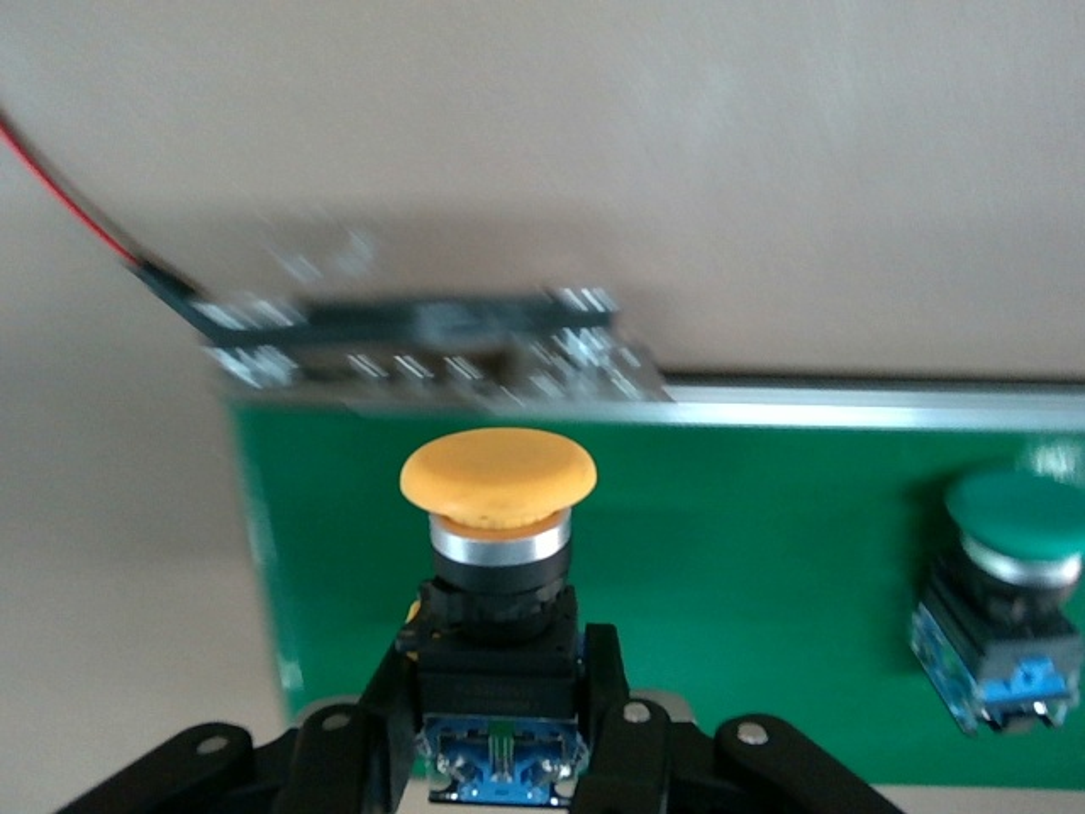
<question>Before I do anything, I need to know how wide the orange-yellow-capped button located at (499, 479) is. I need it in cm.</question>
<answer>3.7</answer>
<question>Depth estimate for the green-capped button located at (1026, 516), please. I need it in cm.</question>
<answer>18.7</answer>
<question>Find the depth of the orange-yellow-capped button located at (499, 479). I need it in cm.</question>
<answer>12.0</answer>
